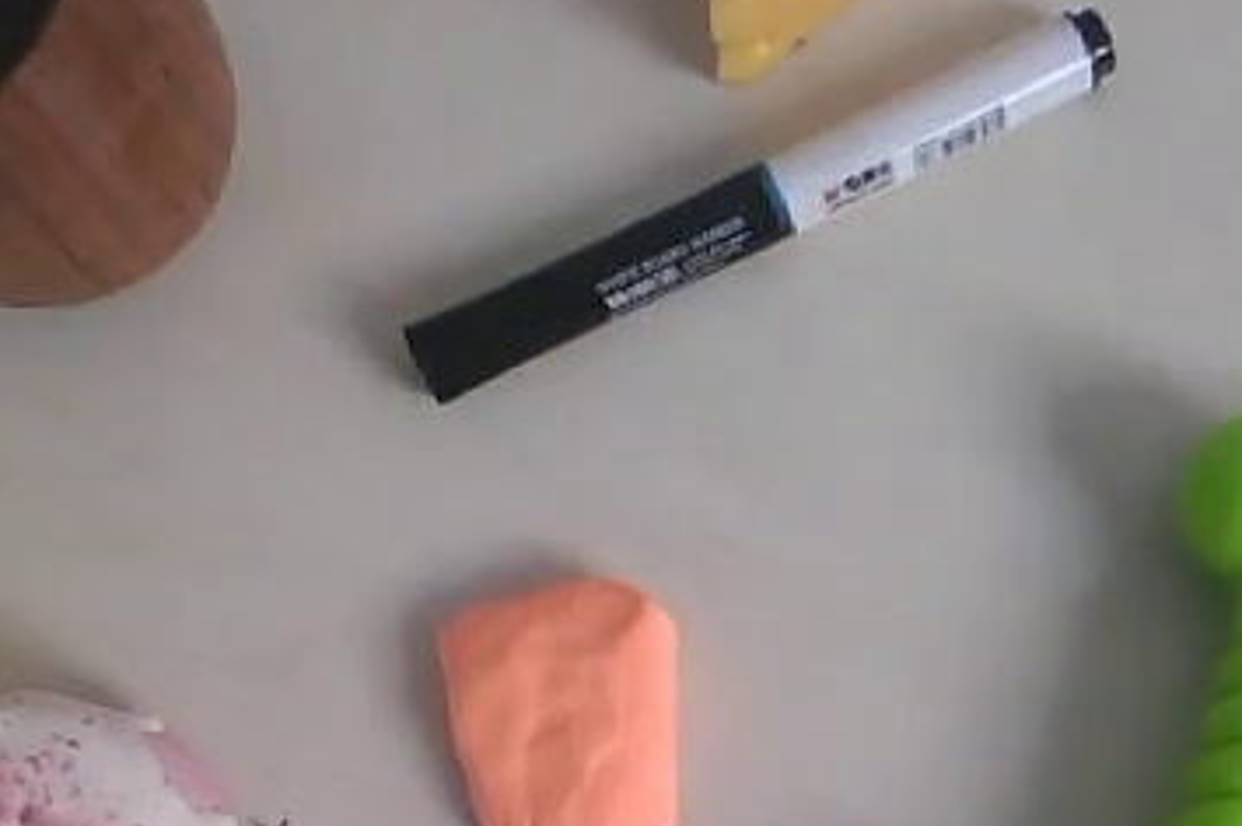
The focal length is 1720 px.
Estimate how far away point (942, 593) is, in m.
0.331
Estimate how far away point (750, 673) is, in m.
0.330
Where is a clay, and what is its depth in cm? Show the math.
Pixel: (558, 670)
Edge pixels: (457, 746), (675, 715)
Size in the image = sqrt((675 - 457)^2 + (746 - 715)^2) = 220 px
Real size ≈ 4.1 cm
Depth = focal length * real size / size in the image = 1720 * 4.1 / 220 = 32.1 cm
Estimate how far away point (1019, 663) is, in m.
0.328
